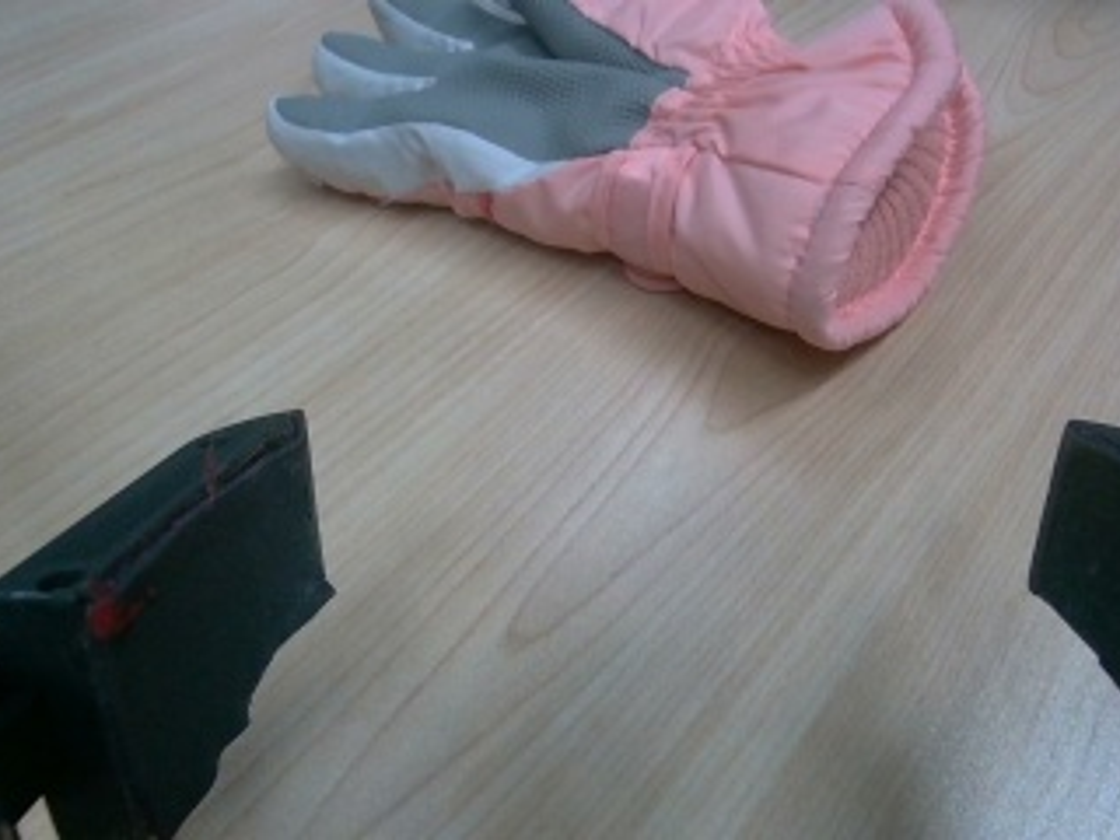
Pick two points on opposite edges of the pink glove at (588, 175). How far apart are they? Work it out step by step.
Physical size ≈ 17.8 cm
Edges: (313, 175), (974, 175)
Apparent size = 974 - 313 = 661 px
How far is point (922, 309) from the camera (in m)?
0.18
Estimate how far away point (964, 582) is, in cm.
13.1
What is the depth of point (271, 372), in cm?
18.1
